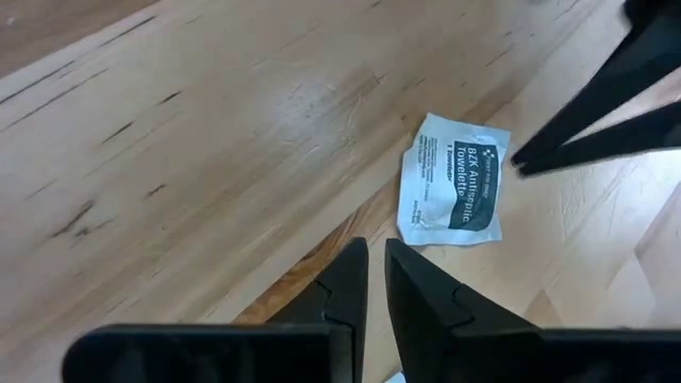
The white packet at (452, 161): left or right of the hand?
Looks like right.
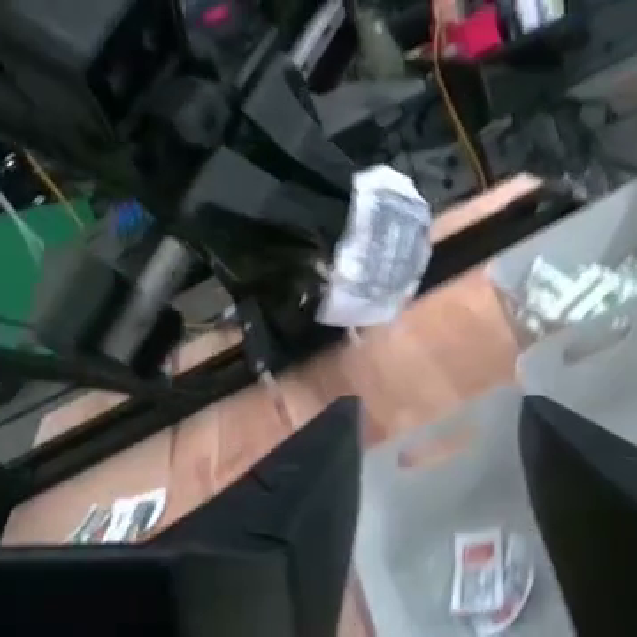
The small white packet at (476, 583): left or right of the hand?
Looks like right.
